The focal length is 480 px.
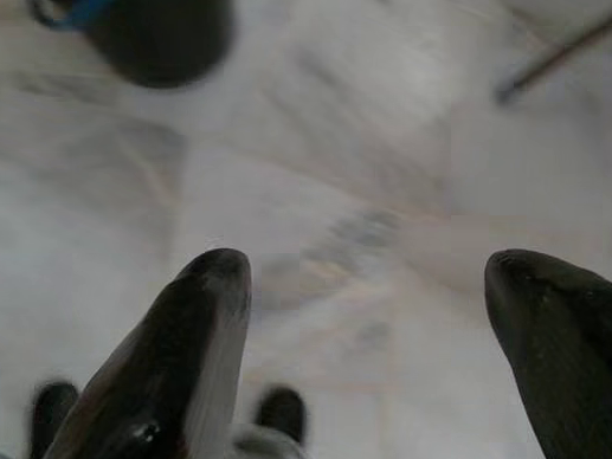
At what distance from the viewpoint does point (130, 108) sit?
2.632 ft

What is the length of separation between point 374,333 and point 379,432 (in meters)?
0.128

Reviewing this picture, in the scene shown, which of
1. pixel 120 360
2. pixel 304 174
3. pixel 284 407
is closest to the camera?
pixel 120 360

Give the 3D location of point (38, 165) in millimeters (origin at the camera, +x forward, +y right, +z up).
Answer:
(785, -446, 107)

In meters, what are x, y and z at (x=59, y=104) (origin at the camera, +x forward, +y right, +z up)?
(0.809, -0.423, 0.214)

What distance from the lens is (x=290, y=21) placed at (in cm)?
81.3

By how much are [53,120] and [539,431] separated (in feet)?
2.921

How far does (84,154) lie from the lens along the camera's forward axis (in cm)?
78.8

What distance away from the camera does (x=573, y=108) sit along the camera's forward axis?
0.840 meters

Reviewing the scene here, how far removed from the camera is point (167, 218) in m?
0.729

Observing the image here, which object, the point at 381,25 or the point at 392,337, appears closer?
the point at 392,337

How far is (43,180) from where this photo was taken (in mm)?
779

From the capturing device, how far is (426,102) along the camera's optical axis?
79.6 cm

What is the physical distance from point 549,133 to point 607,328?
87.1 centimetres

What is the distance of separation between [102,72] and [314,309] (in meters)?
0.551

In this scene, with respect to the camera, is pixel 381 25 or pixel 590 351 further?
pixel 381 25

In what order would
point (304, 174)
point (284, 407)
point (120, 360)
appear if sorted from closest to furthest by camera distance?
point (120, 360), point (284, 407), point (304, 174)

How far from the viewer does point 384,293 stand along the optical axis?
2.215 feet

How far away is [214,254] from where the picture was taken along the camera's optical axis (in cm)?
8.8

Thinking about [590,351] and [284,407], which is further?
[284,407]

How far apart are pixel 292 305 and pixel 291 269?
2.05 inches

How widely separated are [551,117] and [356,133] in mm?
355

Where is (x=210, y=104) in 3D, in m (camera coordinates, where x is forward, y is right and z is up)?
(0.784, -0.159, 0.205)
